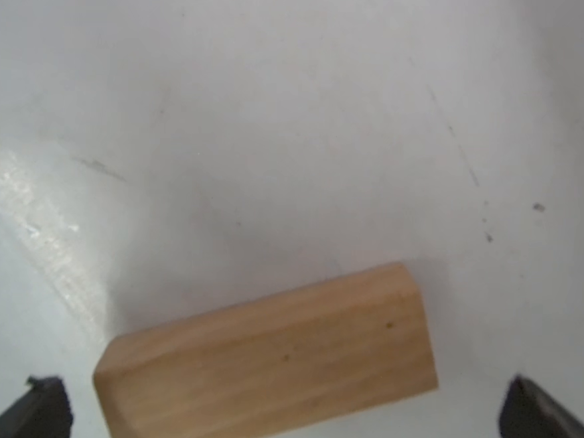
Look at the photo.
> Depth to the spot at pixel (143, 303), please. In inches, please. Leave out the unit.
4.5
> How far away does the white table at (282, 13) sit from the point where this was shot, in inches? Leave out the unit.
3.7
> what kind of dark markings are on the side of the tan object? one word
Spots
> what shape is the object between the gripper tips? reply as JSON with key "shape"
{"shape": "rectangular block"}
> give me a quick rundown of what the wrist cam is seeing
A rectangular wooden block is lying at an angle on a pale, scuffed surface. Dark gripper tips poke in at the bottom left and bottom right corners. Nothing else is sitting on the surface.
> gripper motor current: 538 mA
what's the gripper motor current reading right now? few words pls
538 mA
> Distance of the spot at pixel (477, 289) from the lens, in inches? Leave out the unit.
4.7
